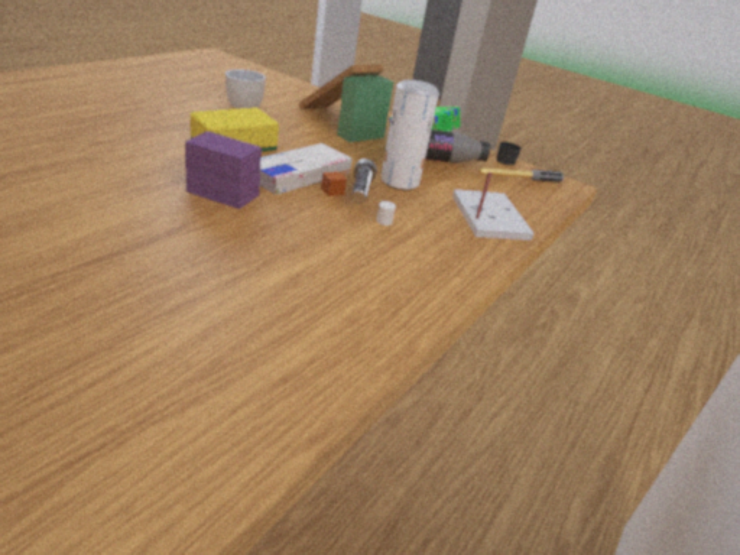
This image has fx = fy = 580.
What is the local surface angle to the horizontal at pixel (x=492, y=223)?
1°

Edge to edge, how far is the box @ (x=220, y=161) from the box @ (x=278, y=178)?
0.7 in

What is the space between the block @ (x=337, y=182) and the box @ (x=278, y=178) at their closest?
0.6 in

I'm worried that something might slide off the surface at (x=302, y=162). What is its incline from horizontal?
1°

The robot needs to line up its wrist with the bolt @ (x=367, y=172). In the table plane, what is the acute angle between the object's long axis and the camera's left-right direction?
85°

